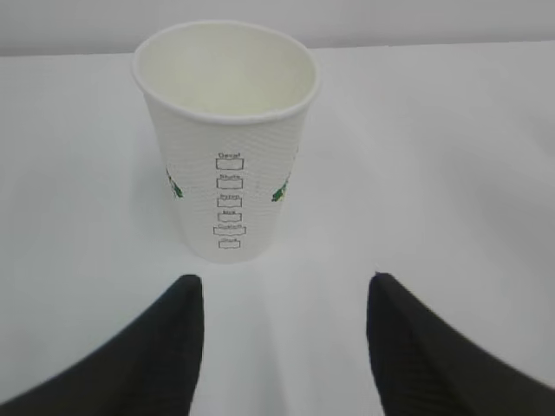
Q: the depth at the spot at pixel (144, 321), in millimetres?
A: Its depth is about 90 millimetres.
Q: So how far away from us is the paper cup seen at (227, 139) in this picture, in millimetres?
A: It's about 174 millimetres away.
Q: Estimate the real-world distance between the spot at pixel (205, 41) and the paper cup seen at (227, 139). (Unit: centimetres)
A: Estimated: 7.8 centimetres.
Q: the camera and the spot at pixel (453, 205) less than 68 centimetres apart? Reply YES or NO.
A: YES
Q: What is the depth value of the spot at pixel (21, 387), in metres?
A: That's 0.199 metres.
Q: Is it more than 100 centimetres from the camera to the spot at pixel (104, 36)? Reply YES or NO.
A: NO
